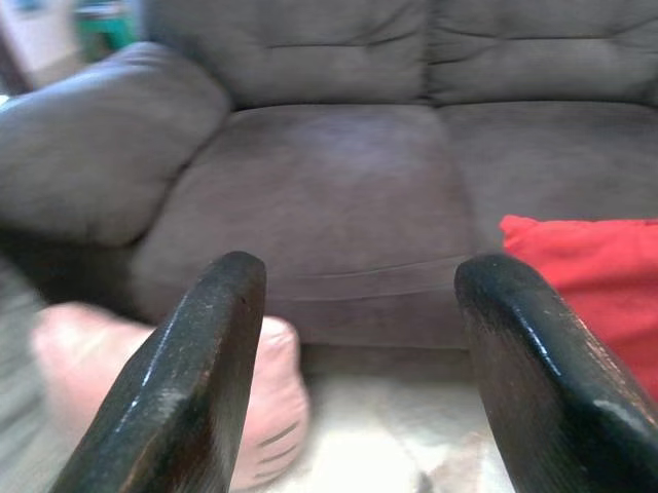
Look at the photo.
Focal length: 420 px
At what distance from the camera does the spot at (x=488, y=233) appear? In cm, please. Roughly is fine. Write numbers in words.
Fifty-seven centimetres
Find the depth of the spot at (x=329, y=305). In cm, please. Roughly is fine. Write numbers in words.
Fifty-nine centimetres
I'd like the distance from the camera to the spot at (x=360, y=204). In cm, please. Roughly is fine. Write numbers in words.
Fifty-nine centimetres
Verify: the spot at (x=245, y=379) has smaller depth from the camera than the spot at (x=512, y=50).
Yep
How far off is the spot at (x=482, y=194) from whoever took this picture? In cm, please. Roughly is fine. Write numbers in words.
Sixty-one centimetres
